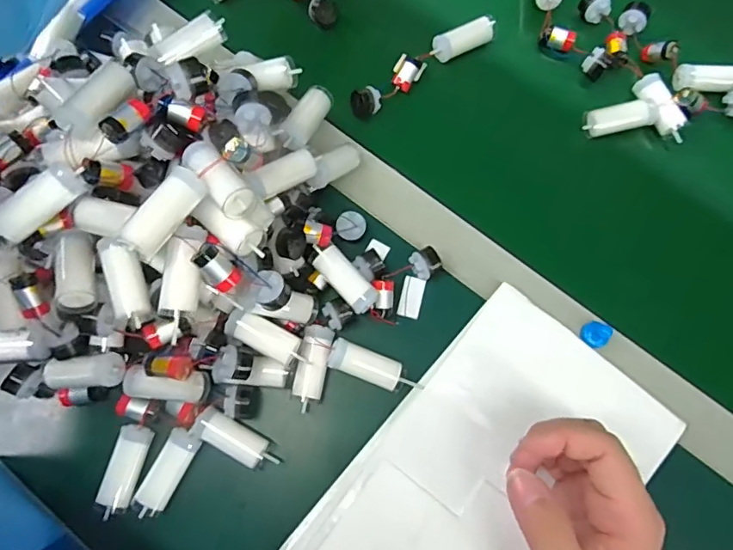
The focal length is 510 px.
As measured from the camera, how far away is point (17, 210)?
267mm

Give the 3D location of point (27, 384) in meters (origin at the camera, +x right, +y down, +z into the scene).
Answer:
(-0.223, 0.072, 0.338)

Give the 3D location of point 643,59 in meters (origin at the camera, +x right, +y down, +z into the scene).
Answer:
(0.236, -0.183, 0.437)

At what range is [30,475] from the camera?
0.342 meters

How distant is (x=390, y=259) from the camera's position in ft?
1.256

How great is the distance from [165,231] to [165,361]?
0.091 metres

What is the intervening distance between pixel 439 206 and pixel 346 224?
7.4 cm

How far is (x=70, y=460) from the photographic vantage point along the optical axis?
0.355 metres

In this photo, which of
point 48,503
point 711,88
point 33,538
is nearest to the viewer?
point 33,538

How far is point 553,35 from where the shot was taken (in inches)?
17.03

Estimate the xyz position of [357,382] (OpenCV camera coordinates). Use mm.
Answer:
(-6, 77, 364)

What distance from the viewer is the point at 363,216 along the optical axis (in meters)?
0.385

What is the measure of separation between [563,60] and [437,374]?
29.1cm

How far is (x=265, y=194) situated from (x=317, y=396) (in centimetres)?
13.8

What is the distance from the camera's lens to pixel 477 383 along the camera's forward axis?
1.172 ft

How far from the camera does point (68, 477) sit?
0.351m

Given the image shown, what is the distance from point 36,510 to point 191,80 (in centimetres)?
28.6

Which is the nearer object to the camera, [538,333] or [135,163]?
[135,163]

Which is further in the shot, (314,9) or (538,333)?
(314,9)

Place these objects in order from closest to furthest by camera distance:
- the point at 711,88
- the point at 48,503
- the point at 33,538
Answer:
1. the point at 33,538
2. the point at 48,503
3. the point at 711,88

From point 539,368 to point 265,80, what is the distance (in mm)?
274

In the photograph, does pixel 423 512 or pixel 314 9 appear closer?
pixel 423 512

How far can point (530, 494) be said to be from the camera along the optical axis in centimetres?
25.5
